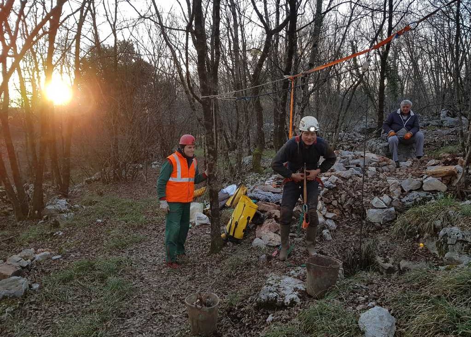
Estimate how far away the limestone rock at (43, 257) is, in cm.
455.5
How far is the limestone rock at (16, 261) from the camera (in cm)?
410.2
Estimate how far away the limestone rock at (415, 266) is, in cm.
320.6
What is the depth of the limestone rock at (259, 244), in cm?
450.4
